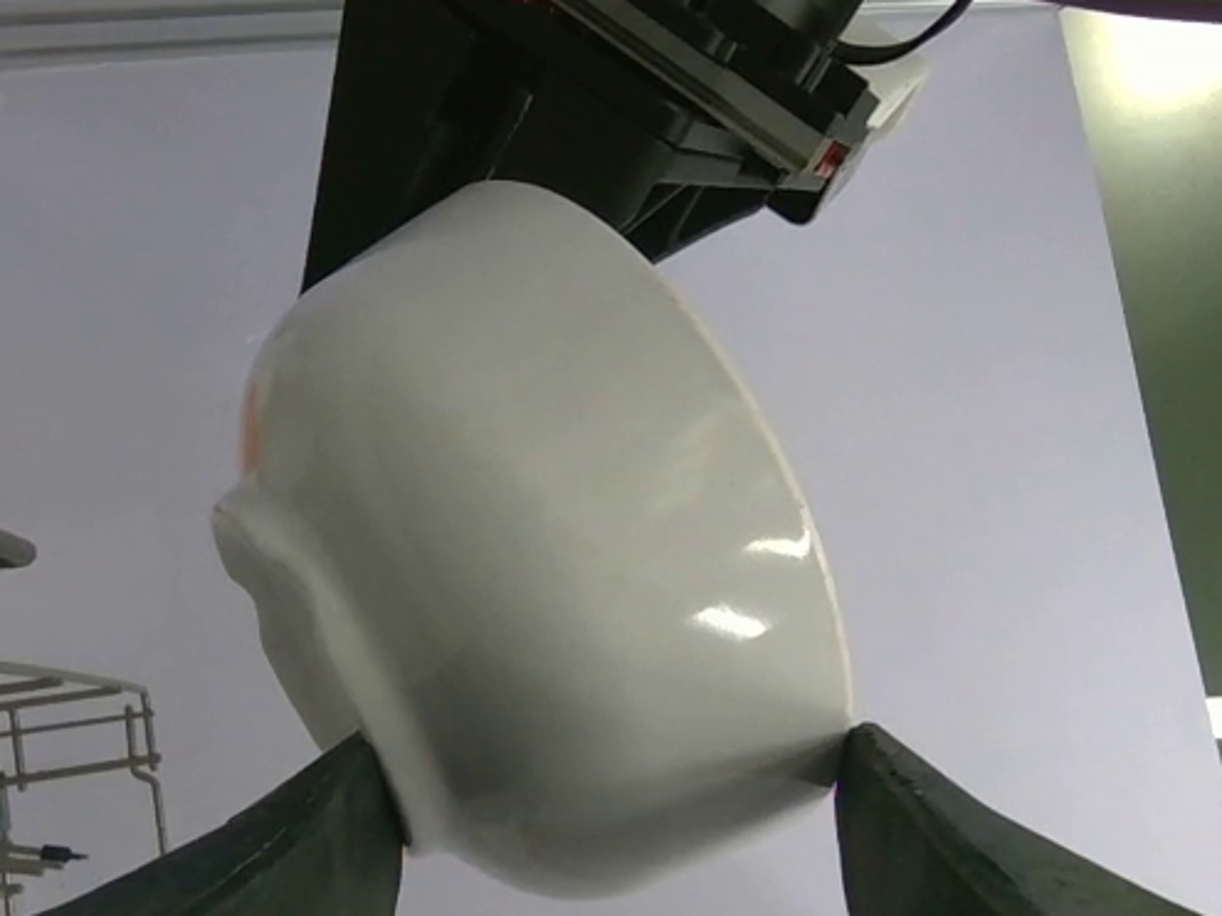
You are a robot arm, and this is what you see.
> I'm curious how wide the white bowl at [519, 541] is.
71 mm
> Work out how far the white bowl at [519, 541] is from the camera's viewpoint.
118 mm
